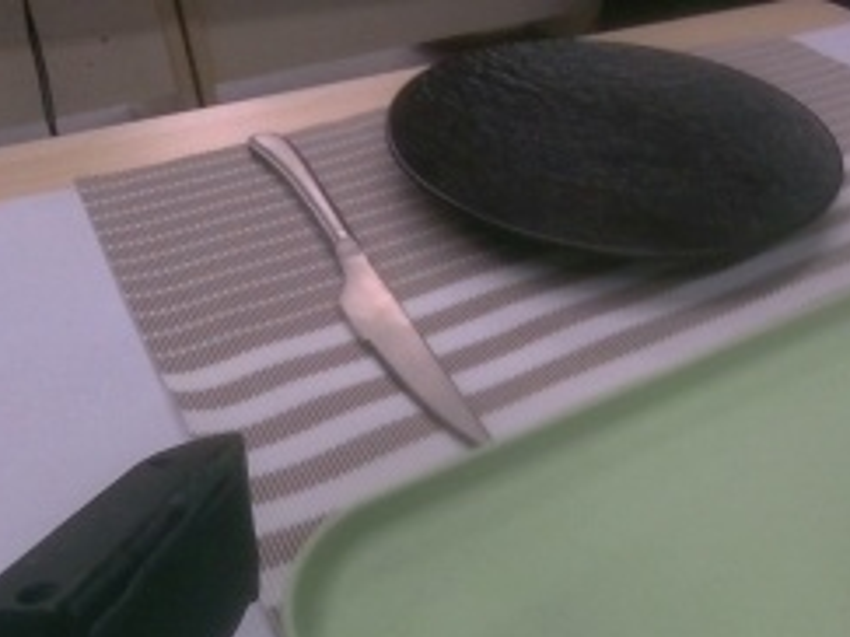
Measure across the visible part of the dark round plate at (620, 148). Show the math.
Physical size ≈ 20.1 cm
Edges: (393, 148), (837, 148)
Size in the image = 837 − 393 = 444 px
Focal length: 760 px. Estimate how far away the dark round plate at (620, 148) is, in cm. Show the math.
Depth = focal length × physical size / size in the image = 760 × 20.1 / 444 = 34.4 cm
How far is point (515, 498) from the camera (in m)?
0.23
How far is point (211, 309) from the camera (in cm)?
28.3
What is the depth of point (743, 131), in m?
0.37
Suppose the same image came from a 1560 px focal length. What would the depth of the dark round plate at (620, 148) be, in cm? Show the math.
Depth = focal length × physical size / size in the image = 1560 × 20.1 / 444 = 70.6 cm
